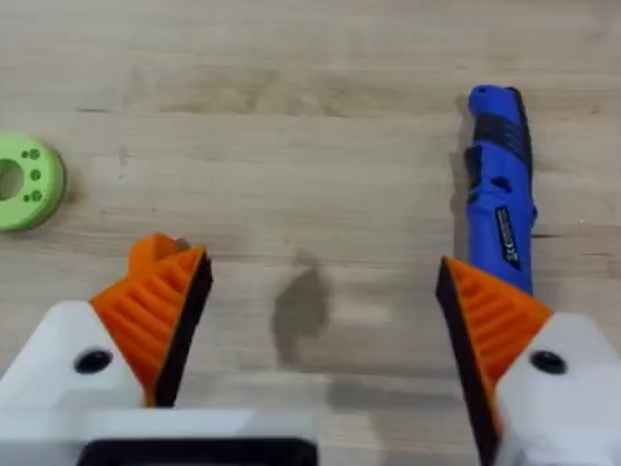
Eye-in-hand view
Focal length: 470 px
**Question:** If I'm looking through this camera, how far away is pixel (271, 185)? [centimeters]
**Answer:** 42 cm

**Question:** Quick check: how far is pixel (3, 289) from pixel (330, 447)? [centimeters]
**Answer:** 32 cm

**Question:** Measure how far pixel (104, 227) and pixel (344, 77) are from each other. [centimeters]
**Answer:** 26 cm

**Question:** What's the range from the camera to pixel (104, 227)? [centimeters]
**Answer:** 43 cm

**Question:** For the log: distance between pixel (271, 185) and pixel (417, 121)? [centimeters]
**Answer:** 15 cm

